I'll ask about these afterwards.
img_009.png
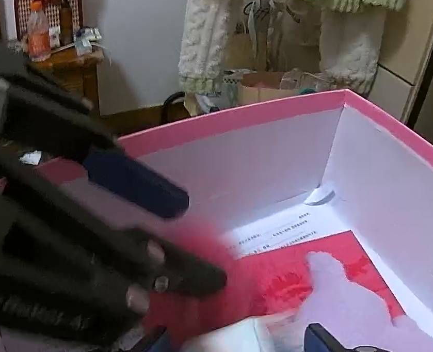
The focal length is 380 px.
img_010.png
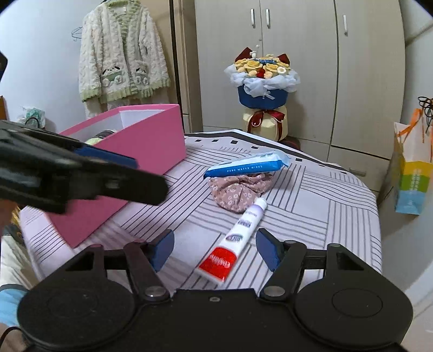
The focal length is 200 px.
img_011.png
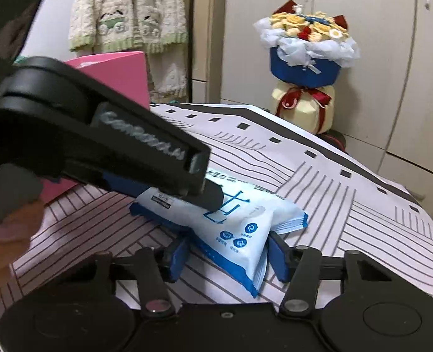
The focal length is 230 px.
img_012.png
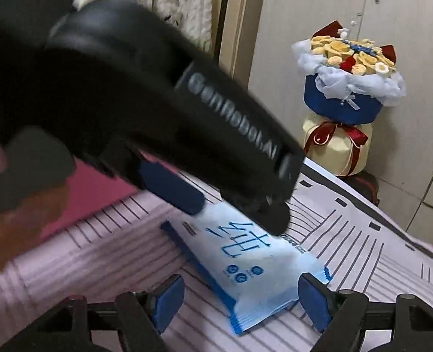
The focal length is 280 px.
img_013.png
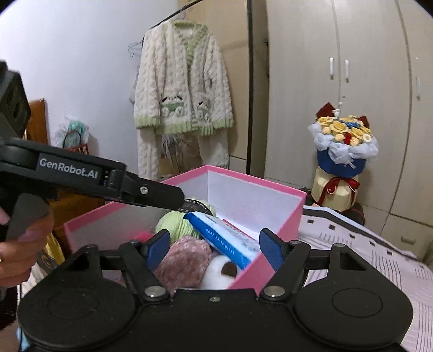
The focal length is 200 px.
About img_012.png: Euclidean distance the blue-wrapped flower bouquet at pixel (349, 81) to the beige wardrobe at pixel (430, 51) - 357 millimetres
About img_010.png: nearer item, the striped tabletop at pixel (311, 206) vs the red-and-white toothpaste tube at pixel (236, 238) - The red-and-white toothpaste tube
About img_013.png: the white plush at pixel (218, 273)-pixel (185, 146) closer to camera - The white plush at pixel (218, 273)
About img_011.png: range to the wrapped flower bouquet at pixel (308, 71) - 509 millimetres
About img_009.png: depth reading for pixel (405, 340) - 195 millimetres
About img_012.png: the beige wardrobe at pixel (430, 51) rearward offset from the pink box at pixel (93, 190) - 323 millimetres
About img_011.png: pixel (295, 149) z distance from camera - 299 millimetres
